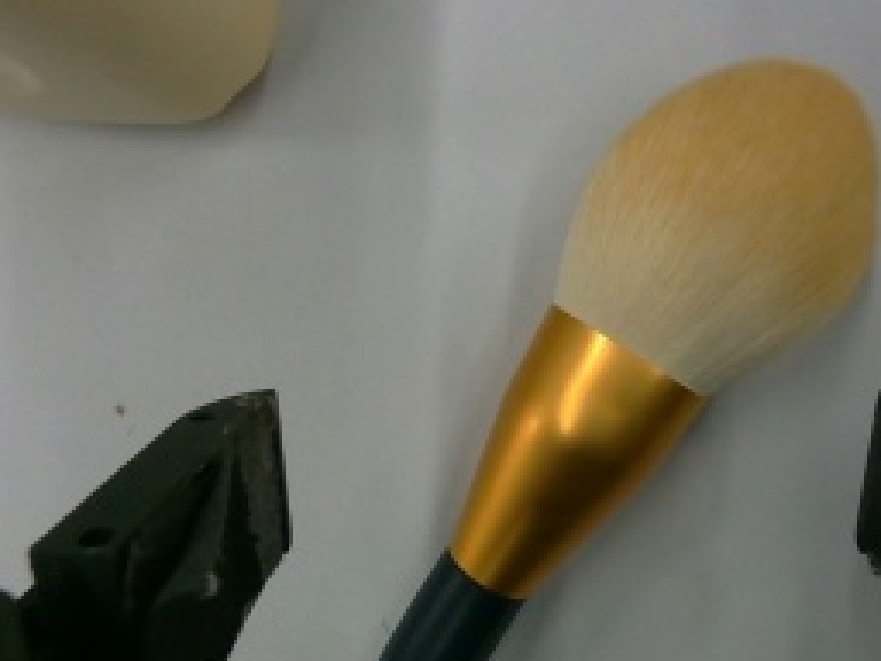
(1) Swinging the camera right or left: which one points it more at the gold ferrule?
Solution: right
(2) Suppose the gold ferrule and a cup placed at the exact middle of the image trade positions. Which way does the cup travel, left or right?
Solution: right
